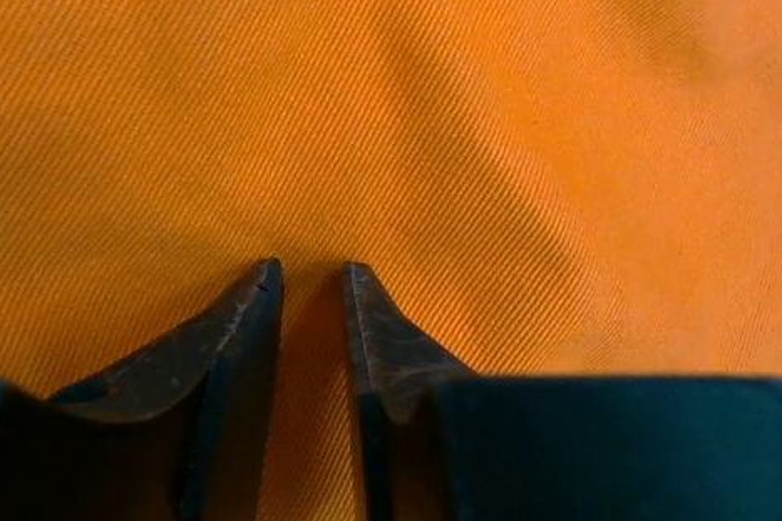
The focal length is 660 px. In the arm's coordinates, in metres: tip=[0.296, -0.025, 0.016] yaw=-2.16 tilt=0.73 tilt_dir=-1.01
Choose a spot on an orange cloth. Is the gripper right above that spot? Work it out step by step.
Orange cloth: at (478, 47)
Spot straight below the gripper: (306, 278)
Gap right in the image ≈ 0.037 m
Gap up in the image ≈ 0.050 m
Image right, in the arm's axes = (cos(yaw), sin(yaw)) = (cos(-2.16), sin(-2.16)) = (-0.556, -0.831)
Image up, in the arm's axes = (-sin(yaw), cos(yaw)) = (0.831, -0.556)
Move = gap right × image right + gap up × image up = 0.037 × (-0.556, -0.831) + 0.050 × (0.831, -0.556) = (0.021, -0.059) m
Target = tip + move = (0.296, -0.025) + (0.021, -0.059) = (0.317, -0.084) m
Length of the move = √(0.021² + (-0.059)²) = 0.063 m
Lined up (within 0.02 m)? 0.063 ≥ 0.02, so no
